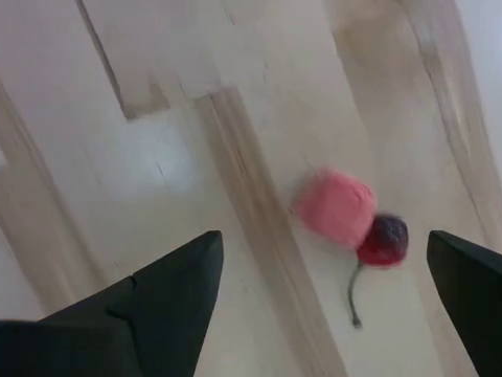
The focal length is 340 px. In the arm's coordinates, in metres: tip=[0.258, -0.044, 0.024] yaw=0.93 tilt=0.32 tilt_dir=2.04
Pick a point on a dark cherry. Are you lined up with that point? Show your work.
Dark cherry: at (385, 241)
Where the gripper would land: (325, 236)
Offset right in the image ≈ 0.023 m
Offset up in the image ≈ -0.003 m
Image right, in the arm's axes = (cos(yaw), sin(yaw)) = (cos(0.93), sin(0.93)) = (0.598, 0.802)
Image up, in the arm's axes = (-sin(yaw), cos(yaw)) = (-0.802, 0.598)
Move = offset right × image right + offset up × image up = 0.023 × (0.598, 0.802) + (-0.003) × (-0.802, 0.598) = (0.016, 0.017) m
Target = tip + move = (0.258, -0.044) + (0.016, 0.017) = (0.274, -0.027) m
Length of the move = √(0.016² + 0.017²) = 0.023 m
Lined up (within 0.02 m)? 0.023 ≥ 0.02, so no
